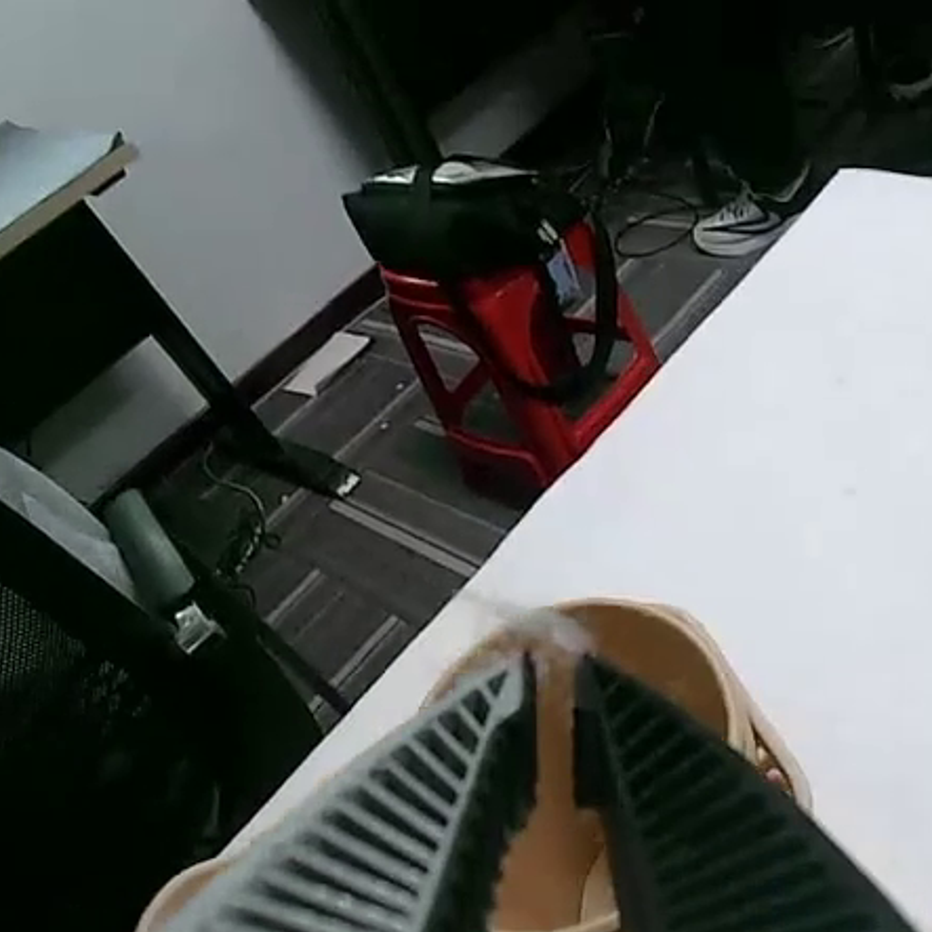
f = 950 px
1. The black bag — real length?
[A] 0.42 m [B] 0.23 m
[A] 0.42 m
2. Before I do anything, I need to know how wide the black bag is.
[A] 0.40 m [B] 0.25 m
[B] 0.25 m
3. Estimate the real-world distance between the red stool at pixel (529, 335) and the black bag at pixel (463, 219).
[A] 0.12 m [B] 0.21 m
[B] 0.21 m
